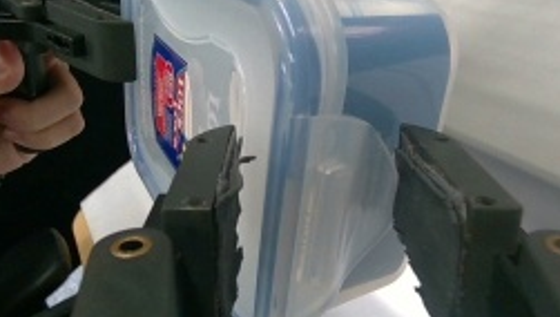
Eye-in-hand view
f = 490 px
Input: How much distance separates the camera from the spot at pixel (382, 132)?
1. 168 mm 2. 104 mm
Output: 2
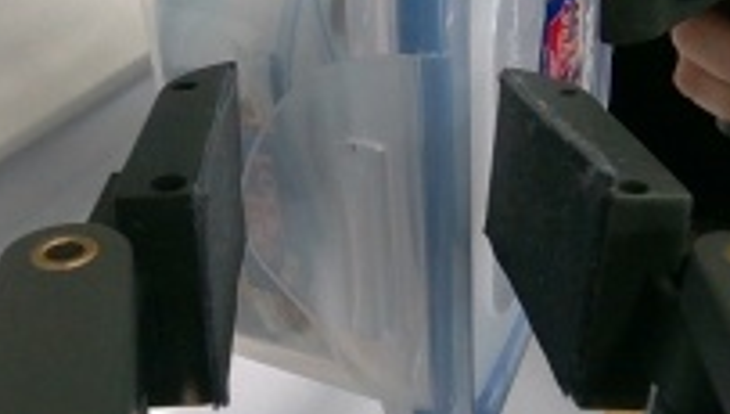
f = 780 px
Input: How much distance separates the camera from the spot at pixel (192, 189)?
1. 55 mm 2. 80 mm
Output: 2
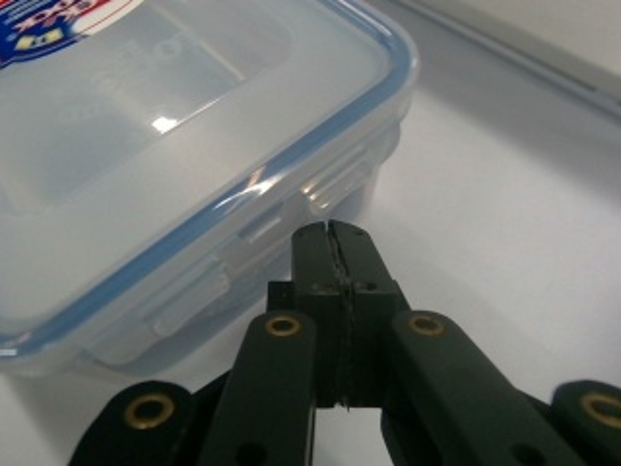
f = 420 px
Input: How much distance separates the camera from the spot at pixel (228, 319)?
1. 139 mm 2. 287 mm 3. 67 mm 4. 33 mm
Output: 1
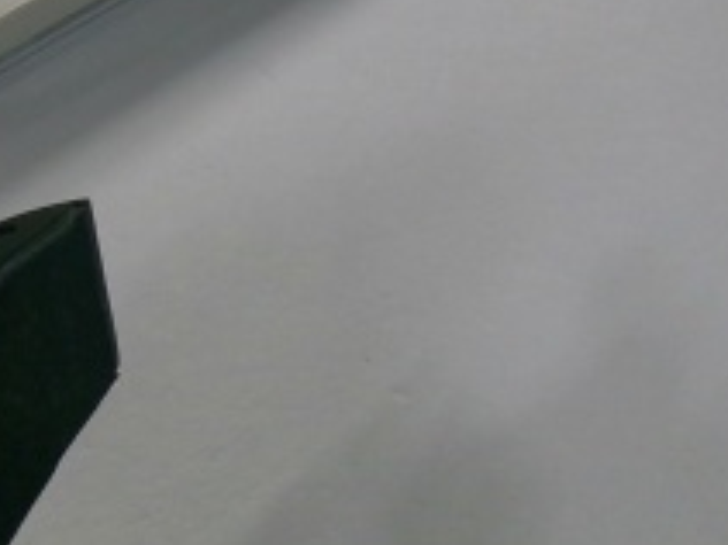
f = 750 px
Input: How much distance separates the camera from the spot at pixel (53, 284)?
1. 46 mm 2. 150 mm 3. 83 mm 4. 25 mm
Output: 3
